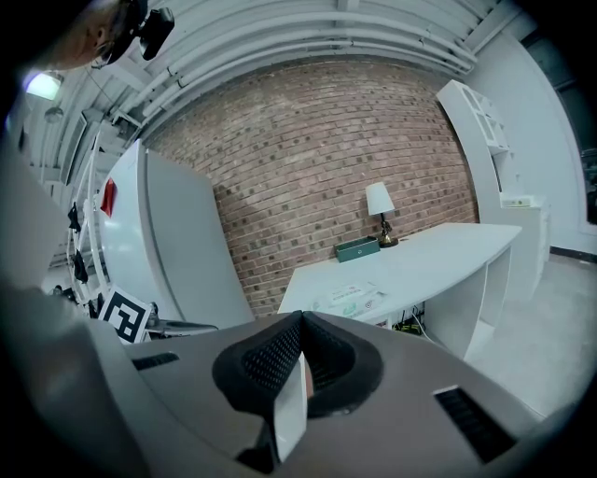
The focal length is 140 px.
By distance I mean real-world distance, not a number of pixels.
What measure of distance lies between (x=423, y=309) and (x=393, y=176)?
41.94 inches

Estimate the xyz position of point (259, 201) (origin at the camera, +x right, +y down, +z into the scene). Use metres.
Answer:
(-0.278, -0.265, 0.947)

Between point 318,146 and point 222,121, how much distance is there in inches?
33.15

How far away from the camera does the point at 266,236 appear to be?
0.970 meters

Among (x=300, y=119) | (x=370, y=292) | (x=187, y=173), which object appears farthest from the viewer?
(x=300, y=119)

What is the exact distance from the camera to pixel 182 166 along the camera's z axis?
0.597 meters

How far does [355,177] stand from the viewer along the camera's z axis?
89.6 cm

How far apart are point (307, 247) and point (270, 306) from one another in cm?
54.9

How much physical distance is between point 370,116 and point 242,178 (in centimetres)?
111.1

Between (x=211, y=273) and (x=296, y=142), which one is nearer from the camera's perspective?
(x=211, y=273)

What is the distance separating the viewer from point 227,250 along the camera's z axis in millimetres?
898

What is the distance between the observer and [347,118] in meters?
0.847

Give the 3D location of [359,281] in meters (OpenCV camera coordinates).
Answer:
(0.243, 0.171, 0.534)

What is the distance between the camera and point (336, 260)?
876 millimetres

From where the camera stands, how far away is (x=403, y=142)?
0.839 m

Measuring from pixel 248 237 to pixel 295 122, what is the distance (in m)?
0.921

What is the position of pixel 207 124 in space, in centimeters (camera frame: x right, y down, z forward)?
(-80.0, -99.7, 89.5)

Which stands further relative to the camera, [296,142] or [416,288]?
[296,142]

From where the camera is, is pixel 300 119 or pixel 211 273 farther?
pixel 300 119

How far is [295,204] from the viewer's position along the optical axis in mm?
937

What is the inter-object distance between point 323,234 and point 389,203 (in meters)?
0.466

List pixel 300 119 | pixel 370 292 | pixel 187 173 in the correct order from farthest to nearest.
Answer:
pixel 300 119 > pixel 187 173 > pixel 370 292

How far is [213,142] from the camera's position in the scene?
912 millimetres
